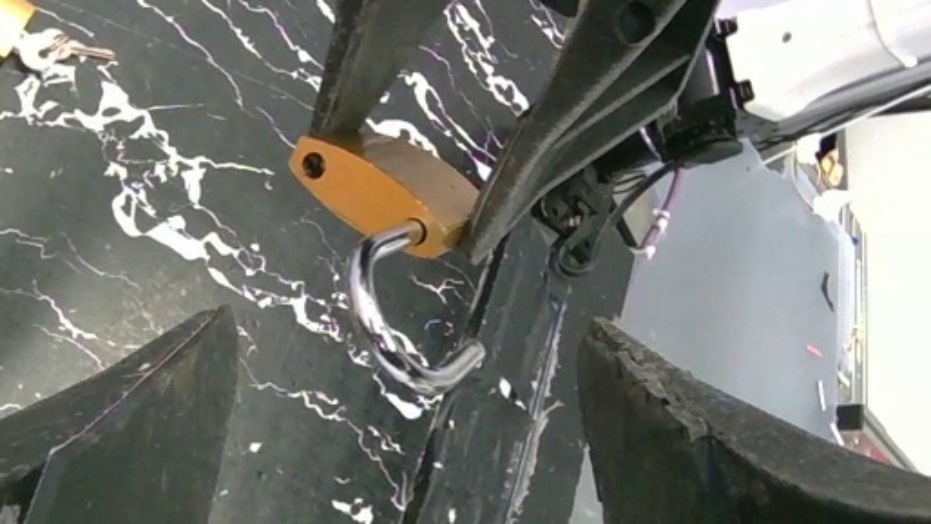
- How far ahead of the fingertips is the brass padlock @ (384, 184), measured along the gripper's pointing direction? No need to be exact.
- 0.05 m.
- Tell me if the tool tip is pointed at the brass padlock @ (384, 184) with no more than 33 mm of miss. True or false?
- True.
